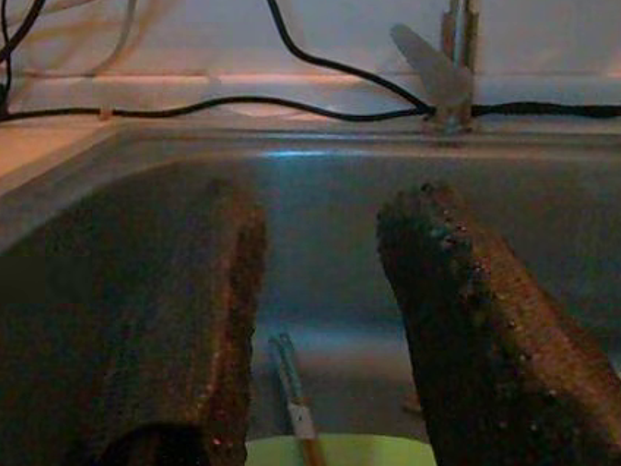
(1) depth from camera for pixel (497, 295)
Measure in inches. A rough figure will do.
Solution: Roughly 3in.
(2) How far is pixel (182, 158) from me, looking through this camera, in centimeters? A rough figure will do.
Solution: I'd estimate 42cm.
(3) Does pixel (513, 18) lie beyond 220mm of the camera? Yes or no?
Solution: yes
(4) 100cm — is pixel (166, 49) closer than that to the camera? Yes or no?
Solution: yes
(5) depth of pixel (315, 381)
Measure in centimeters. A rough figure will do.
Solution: Depth: 44cm.
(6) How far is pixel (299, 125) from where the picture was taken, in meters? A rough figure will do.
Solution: About 0.48m from the camera.
